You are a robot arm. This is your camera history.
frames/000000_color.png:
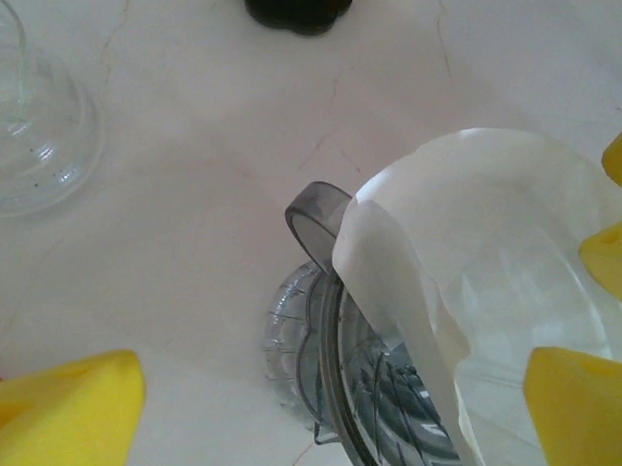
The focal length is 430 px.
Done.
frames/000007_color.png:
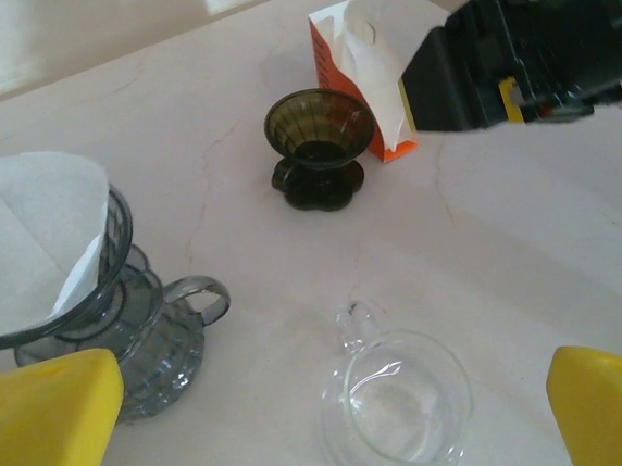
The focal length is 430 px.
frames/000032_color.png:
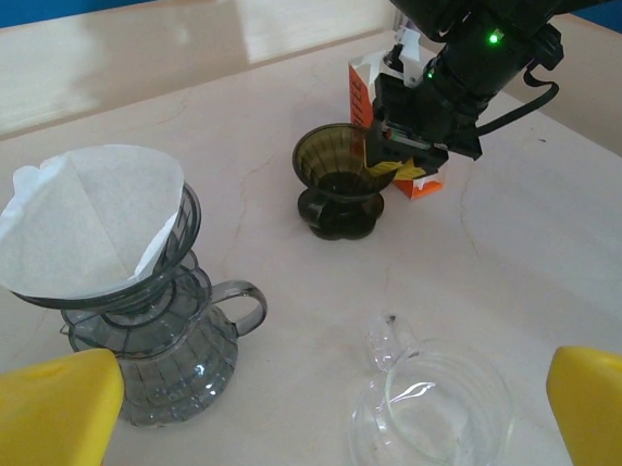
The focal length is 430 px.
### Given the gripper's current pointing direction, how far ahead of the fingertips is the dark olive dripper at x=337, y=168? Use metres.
0.383

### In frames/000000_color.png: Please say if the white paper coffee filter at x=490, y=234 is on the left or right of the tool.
right

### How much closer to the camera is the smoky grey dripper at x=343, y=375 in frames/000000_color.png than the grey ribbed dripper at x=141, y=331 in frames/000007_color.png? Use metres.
0.166

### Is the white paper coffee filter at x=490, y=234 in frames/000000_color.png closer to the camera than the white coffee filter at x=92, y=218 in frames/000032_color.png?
yep

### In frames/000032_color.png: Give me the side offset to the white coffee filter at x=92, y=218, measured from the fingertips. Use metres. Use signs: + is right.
-0.148

